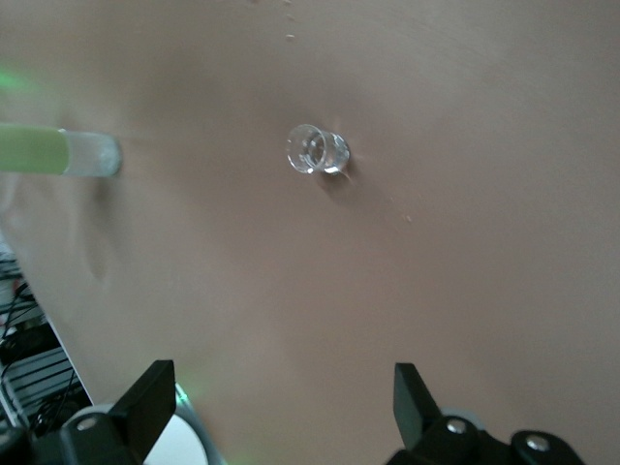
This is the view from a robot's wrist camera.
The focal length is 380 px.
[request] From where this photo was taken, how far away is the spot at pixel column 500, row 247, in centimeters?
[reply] Roughly 35.9 cm
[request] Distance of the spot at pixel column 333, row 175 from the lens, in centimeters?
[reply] Roughly 44.1 cm
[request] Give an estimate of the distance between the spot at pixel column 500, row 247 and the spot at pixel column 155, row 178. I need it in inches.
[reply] Roughly 19.9 in
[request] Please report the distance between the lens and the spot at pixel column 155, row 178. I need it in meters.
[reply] Roughly 0.598 m
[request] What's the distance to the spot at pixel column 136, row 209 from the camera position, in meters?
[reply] Roughly 0.630 m
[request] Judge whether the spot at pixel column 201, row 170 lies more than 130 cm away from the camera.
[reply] No
